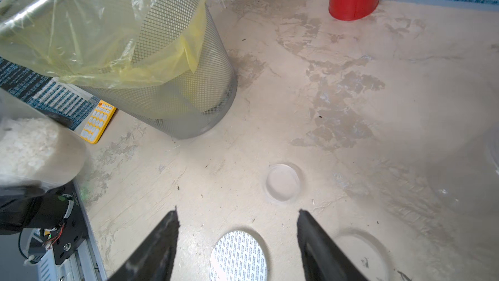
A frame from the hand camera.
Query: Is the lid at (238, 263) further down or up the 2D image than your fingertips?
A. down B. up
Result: A
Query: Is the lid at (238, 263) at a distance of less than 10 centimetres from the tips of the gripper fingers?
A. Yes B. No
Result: B
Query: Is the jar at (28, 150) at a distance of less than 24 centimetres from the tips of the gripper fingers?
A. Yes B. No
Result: A
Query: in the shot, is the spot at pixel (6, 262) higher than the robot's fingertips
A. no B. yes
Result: A
